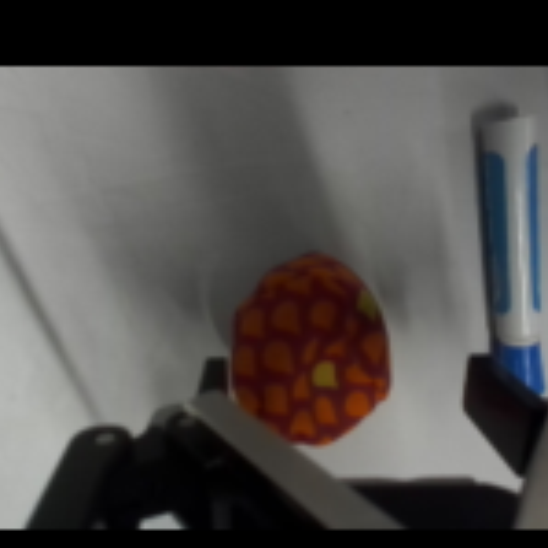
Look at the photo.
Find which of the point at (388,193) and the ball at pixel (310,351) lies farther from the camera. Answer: The point at (388,193), I'd say.
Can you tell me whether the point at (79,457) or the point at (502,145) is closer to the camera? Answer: The point at (79,457), it seems.
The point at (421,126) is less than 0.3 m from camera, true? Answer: yes
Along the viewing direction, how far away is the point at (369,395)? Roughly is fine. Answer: Looks like 0.17 m.
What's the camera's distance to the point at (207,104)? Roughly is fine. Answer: 0.18 m or so.
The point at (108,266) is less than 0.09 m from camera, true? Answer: no
